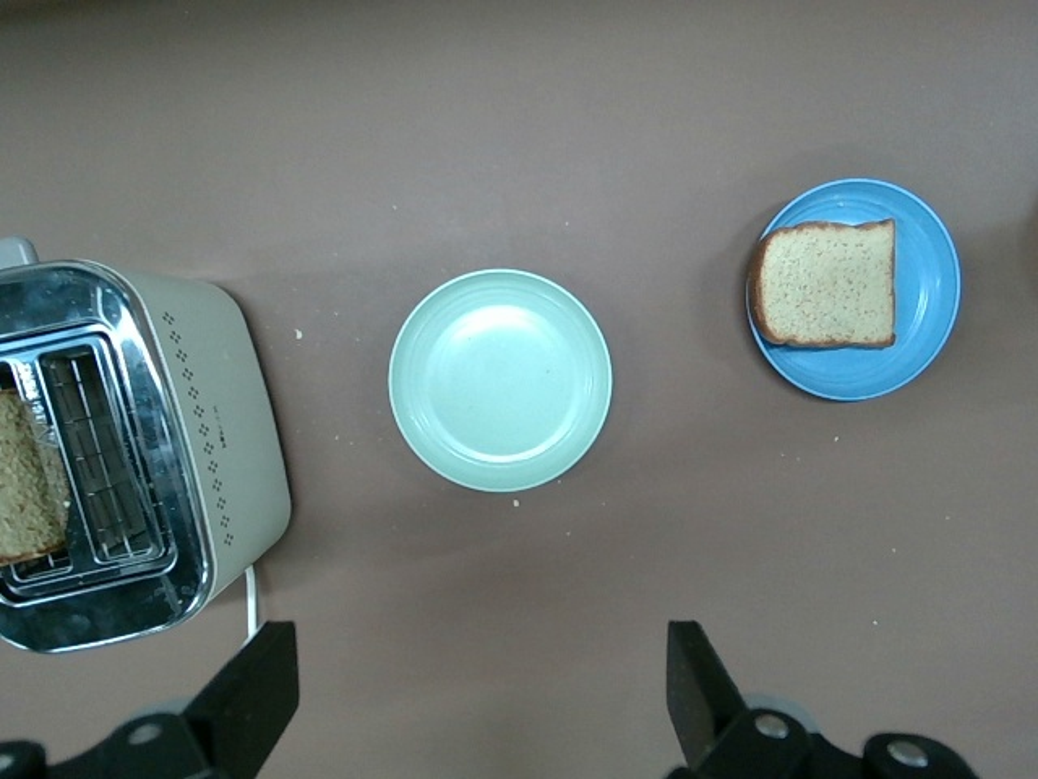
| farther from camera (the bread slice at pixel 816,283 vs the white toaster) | the bread slice |
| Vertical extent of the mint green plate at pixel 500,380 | 1.8 centimetres |
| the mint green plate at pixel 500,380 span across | 19.7 centimetres |
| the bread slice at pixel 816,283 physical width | 13.0 centimetres |
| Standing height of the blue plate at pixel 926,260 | 2.3 centimetres |
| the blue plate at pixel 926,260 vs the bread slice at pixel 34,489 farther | the blue plate |
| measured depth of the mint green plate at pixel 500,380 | 57.7 centimetres |
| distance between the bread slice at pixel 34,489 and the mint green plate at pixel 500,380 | 35.0 centimetres |
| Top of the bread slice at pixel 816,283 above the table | 3.8 centimetres |
